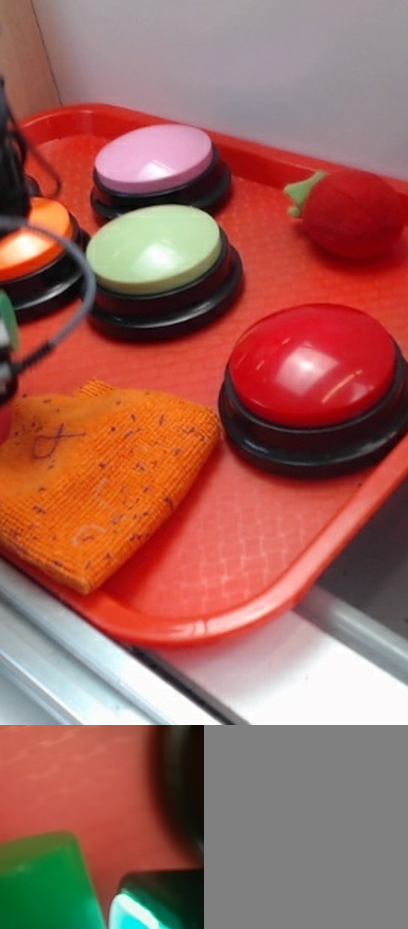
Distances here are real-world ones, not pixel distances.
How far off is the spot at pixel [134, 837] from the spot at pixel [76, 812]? 2.3cm.
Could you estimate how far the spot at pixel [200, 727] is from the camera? 9.4cm.
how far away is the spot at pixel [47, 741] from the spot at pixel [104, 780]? 2.4cm.
